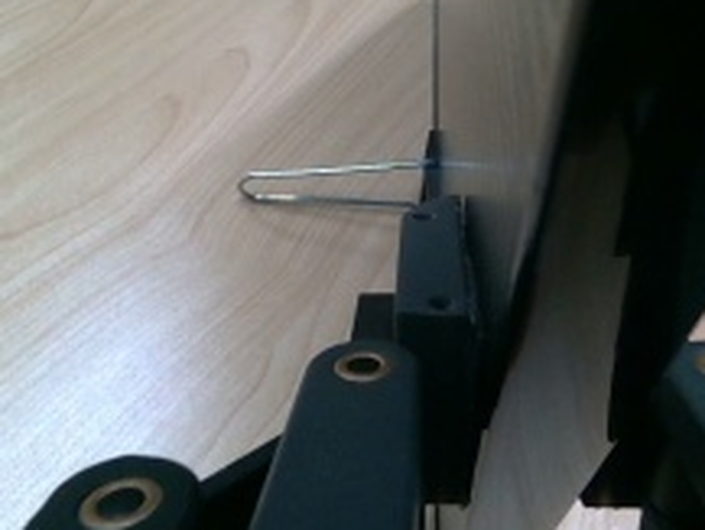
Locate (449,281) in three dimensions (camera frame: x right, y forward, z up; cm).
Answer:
(1.2, 8.6, -0.2)

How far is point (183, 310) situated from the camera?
0.238m

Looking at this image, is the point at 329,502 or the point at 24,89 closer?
the point at 329,502

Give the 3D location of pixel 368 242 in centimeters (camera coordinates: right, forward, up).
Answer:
(0.7, 27.0, 0.9)

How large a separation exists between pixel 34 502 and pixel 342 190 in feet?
0.484

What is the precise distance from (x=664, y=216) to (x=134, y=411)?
19.5 centimetres

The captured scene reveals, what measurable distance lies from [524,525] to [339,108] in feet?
0.778

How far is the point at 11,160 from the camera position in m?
0.253

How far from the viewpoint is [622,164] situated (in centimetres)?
4.8

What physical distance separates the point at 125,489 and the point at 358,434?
2.1cm

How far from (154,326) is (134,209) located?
4.6cm

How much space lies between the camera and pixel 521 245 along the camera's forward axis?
6.1 cm

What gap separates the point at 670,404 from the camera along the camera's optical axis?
7.0cm

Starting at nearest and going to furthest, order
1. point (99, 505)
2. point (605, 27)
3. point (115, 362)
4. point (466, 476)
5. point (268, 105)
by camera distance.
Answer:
point (605, 27)
point (99, 505)
point (466, 476)
point (115, 362)
point (268, 105)

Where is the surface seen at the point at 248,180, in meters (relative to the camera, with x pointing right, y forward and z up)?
(-0.038, 0.273, 0.032)

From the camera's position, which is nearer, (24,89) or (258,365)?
(258,365)

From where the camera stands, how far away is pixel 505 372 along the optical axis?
2.80 inches

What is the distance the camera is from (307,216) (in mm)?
269

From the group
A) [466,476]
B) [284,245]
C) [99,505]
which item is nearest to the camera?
[99,505]

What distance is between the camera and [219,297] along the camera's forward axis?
0.800 ft

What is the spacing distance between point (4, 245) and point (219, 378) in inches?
3.17

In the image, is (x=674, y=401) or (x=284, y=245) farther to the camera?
(x=284, y=245)

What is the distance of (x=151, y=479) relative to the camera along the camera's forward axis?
65 millimetres
